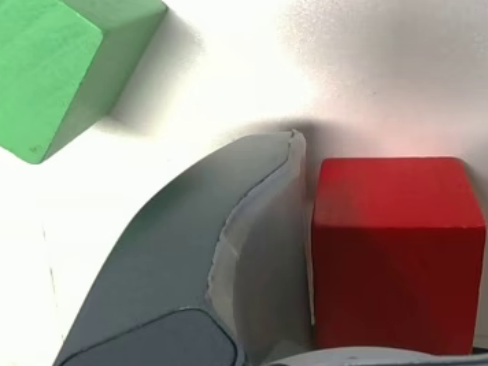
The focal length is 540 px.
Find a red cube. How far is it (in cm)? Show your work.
Position in the image: (398, 255)
Edge pixels: (311, 256), (483, 256)
Span in the image = 483 - 311 = 172 px
Real span ≈ 3.9 cm
Distance from the camera = focal length · real span / span in the image = 540 · 3.9 / 172 = 12.2 cm
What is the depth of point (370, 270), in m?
0.12
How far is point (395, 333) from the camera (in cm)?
12.9
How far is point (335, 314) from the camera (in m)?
0.13
